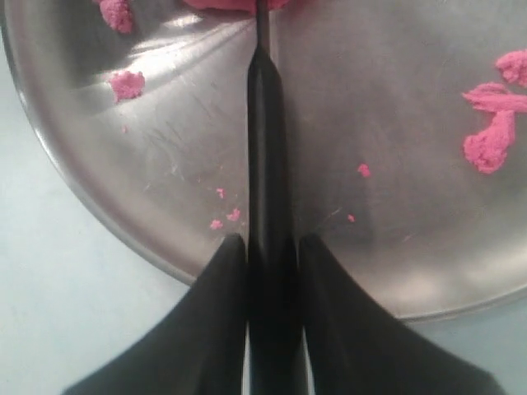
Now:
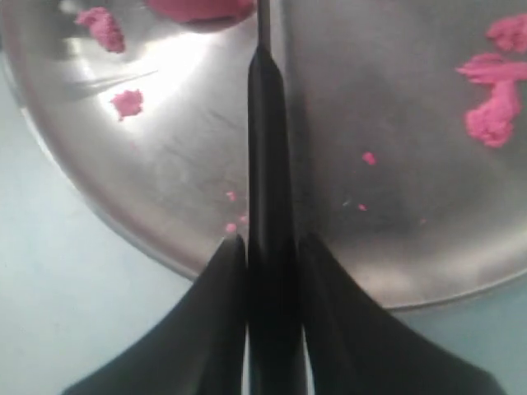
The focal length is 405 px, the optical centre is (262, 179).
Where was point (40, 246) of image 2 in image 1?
[15, 225]
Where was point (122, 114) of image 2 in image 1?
[119, 96]
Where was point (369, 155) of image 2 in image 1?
[364, 167]
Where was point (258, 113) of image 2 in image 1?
[261, 114]
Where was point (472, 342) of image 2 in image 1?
hidden
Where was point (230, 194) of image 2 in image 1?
[221, 191]
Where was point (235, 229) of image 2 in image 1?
[221, 226]
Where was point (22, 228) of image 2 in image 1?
out of view
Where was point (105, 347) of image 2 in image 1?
[73, 336]
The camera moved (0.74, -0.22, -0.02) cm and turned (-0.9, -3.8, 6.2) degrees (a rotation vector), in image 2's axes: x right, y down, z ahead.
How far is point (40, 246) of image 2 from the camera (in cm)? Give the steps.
Match in image 1: (15, 225)
Lens distortion: small
With the camera's turn undone = (15, 225) rotated by (0.9, 3.8, -6.2) degrees = (57, 241)
Parallax in x = 57 − 40 = 17 px
Pixels from centre = 57 − 262 = -205 px
Depth = (focal length × move right − pixels from centre × move ahead) / parallax = (405 × 0.74 − (-205) × (-0.02)) / 17 = (299.7 − 4.1) / 17 = 295.6 / 17 = 17.4 cm
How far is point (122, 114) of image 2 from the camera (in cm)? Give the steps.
Match in image 1: (119, 96)
Lens distortion: small
With the camera's turn undone = (119, 96) rotated by (0.9, 3.8, -6.2) degrees = (140, 105)
Parallax in x = 140 − 122 = 18 px
Pixels from centre = 140 − 262 = -122 px
Depth = (focal length × move right − pixels from centre × move ahead) / parallax = (405 × 0.74 − (-122) × (-0.02)) / 18 = (299.7 − 2.44) / 18 = 297.26 / 18 = 16.5 cm
